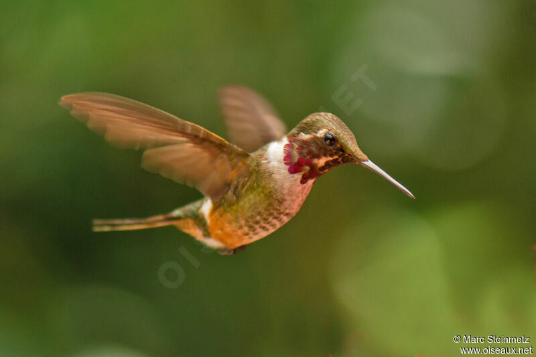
[request] How far into the scene is point 281,201, counting from the camera?
[reply] The camera is 18 cm from point 281,201.
[request] Camera-to-hummingbird at 223,165 range?
[reply] The depth is 19 cm.
[request] Does point 121,113 fall at a range of less than 37 cm from the camera?
[reply] Yes
[request] What is the distance between the camera and point 137,122?
[reply] Approximately 16 cm.
[request] How long would a straight line from the hummingbird at 223,165 to point 121,113 be?
[reply] Looks like 4 cm.
[request] Find the distance between point 177,161 and the camera.
[reply] 18 cm, roughly.
